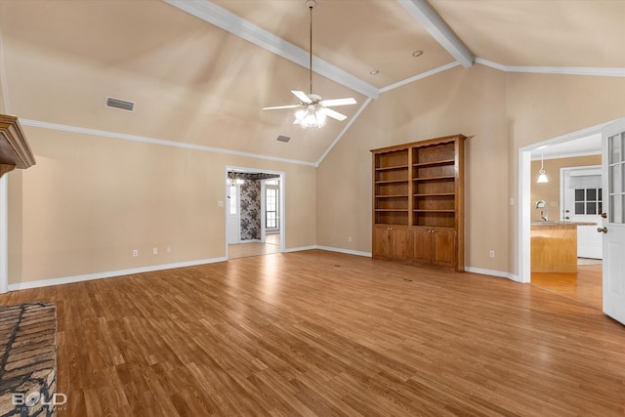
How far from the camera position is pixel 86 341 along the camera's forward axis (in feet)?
8.54

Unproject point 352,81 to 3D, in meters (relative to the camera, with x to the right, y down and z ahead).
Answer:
(0.85, -2.74, 6.05)

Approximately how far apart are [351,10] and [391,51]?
140cm

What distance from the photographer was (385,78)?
19.7 ft

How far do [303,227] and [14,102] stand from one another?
6.10 m

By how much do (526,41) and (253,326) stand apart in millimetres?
4727

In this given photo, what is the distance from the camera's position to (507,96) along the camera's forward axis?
15.6 feet

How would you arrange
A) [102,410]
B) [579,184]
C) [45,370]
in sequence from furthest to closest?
[579,184], [102,410], [45,370]

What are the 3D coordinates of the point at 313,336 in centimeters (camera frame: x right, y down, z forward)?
(1, 123, 269)

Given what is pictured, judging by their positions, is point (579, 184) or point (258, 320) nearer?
point (258, 320)

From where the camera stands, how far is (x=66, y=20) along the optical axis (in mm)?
3314

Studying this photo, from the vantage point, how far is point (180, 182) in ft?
19.3

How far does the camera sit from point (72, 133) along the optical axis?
4.73 metres

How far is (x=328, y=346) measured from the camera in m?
2.50

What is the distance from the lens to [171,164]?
18.9 feet

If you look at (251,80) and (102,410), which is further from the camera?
(251,80)

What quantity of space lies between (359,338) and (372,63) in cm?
485

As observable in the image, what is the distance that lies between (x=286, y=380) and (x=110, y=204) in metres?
4.79

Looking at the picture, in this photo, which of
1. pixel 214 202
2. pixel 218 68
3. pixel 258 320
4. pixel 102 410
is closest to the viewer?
pixel 102 410

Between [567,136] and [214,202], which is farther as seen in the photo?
[214,202]

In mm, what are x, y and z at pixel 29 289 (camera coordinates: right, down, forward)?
(-4327, 1241, 4297)

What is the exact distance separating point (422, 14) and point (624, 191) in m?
3.00

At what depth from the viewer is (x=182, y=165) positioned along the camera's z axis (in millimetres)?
5910
